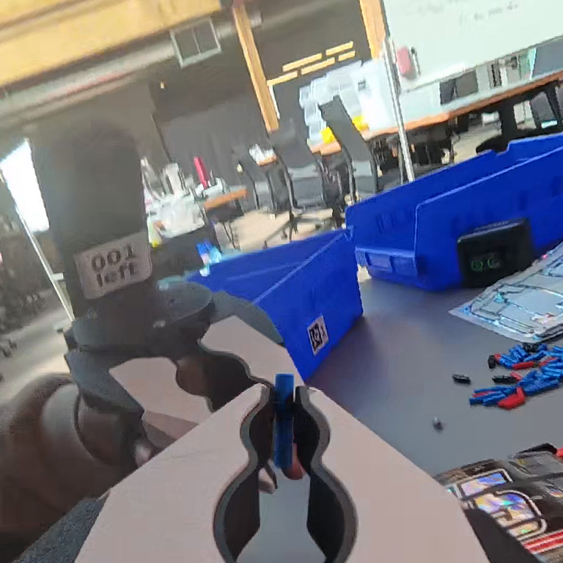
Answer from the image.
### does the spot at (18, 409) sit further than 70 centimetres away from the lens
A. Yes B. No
B. No

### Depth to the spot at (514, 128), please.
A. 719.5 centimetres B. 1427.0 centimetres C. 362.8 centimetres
C. 362.8 centimetres

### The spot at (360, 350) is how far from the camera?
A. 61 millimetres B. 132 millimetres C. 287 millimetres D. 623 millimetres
D. 623 millimetres

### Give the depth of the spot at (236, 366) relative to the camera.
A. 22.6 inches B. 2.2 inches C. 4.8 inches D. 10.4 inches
D. 10.4 inches

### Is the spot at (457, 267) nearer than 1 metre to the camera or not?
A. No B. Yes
B. Yes

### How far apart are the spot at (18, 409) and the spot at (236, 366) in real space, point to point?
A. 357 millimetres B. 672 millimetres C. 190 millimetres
C. 190 millimetres

